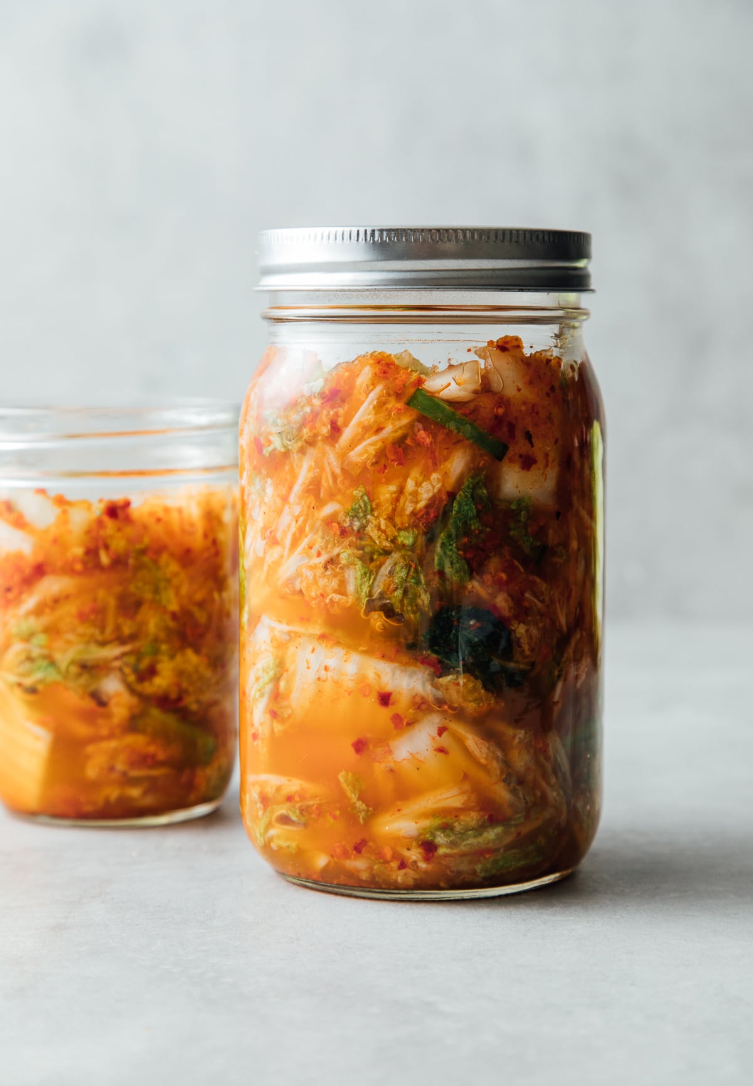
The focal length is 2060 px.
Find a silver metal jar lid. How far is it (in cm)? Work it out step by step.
Pixel: (424, 258)
Opposite edges: (258, 255), (587, 258)
Span in pixels = sqrt((587 - 258)^2 + (258 - 255)^2) = 329 px
Physical span ≈ 8.9 cm
Depth = focal length * physical span / span in pixels = 2060 * 8.9 / 329 = 55.7 cm
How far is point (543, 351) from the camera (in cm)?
56.8
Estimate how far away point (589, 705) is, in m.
0.59
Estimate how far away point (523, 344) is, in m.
0.56
